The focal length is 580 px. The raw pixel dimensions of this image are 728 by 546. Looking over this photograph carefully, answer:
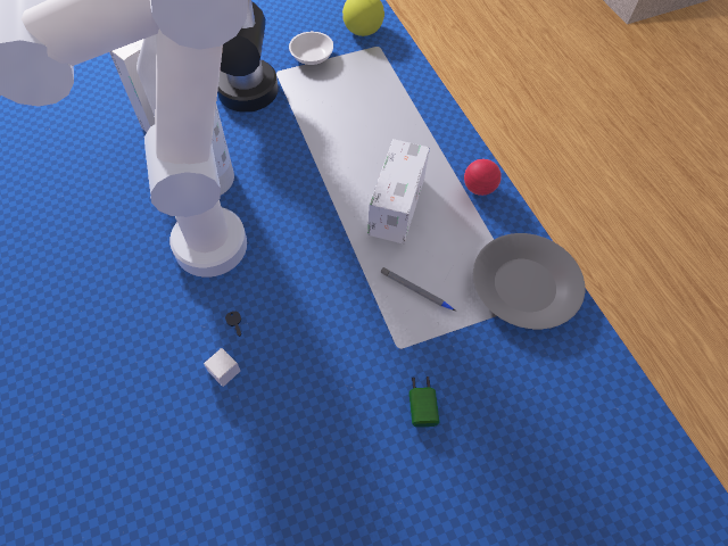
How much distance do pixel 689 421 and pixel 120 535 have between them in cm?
145.3

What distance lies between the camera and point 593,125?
6.886 ft

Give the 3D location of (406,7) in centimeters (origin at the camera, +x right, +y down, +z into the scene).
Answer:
(17.5, -109.8, 241.6)

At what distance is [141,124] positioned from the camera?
986mm

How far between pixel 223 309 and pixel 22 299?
0.297m

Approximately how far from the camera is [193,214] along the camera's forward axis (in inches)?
28.93

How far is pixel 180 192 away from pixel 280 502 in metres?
0.393

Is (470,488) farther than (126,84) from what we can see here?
No

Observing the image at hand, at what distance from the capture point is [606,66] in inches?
88.81

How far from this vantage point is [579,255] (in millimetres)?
1822

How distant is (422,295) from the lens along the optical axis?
0.843m

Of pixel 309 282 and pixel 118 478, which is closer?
pixel 118 478

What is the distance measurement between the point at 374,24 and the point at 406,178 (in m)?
0.405

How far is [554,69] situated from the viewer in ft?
7.352

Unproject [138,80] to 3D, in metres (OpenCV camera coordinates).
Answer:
(-0.349, -0.298, 0.885)

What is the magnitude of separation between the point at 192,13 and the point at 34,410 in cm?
55.3

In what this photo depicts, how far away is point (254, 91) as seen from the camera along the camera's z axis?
100.3 centimetres

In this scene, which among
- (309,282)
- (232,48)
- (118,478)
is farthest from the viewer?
(232,48)

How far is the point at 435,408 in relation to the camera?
0.744 m

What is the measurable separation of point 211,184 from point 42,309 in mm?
344

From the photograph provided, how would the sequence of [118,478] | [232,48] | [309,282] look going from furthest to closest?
1. [232,48]
2. [309,282]
3. [118,478]

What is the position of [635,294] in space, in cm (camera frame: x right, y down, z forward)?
(80.2, 6.2, 175.8)
